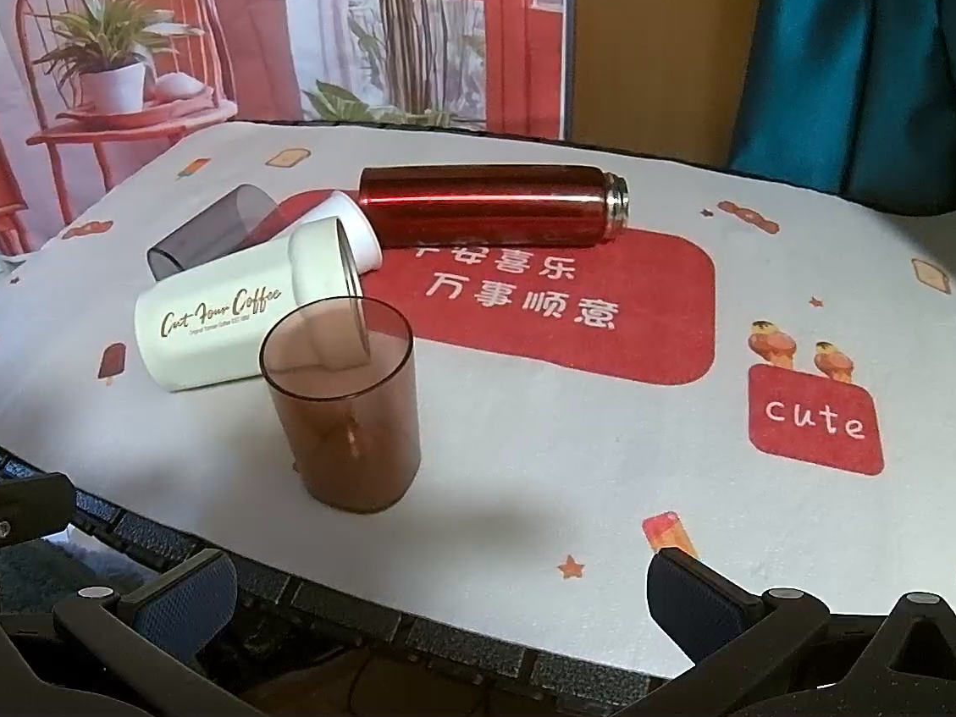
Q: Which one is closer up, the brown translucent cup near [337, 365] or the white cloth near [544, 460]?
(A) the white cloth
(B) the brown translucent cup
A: (B) the brown translucent cup
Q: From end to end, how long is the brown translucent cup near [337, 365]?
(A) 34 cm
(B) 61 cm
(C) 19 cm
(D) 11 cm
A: (D) 11 cm
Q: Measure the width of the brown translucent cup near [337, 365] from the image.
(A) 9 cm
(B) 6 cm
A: (B) 6 cm
